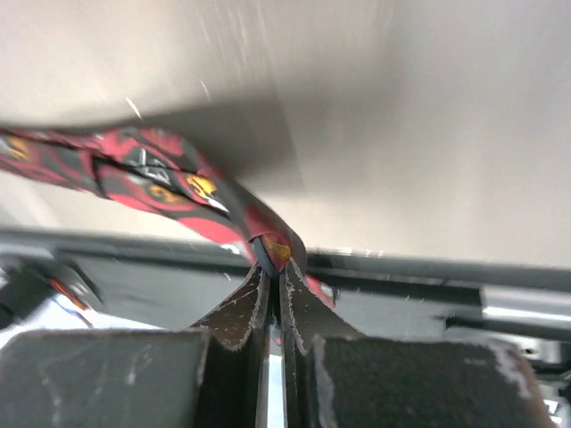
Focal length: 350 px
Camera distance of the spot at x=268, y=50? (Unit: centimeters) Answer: 17 cm
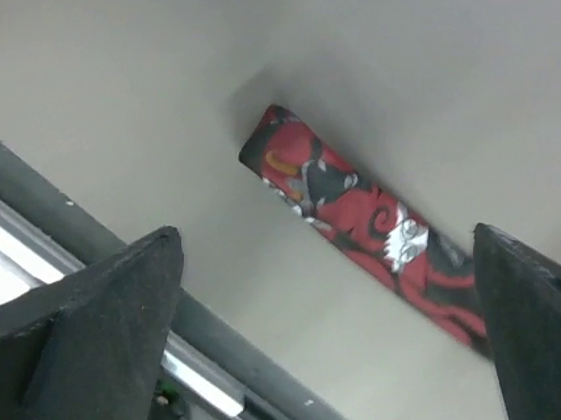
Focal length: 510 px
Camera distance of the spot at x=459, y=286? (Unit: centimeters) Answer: 30 cm
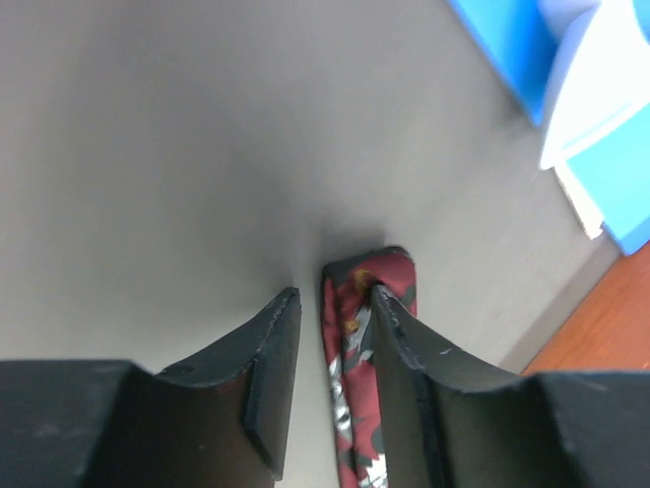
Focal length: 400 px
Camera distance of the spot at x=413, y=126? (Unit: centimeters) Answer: 14 cm
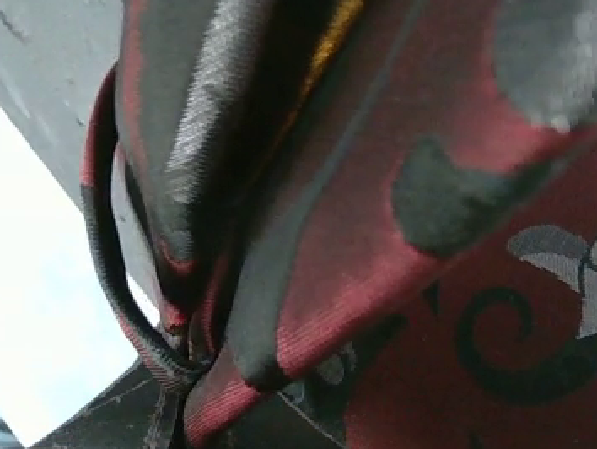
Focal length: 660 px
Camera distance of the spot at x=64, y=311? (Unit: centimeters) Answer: 38 cm
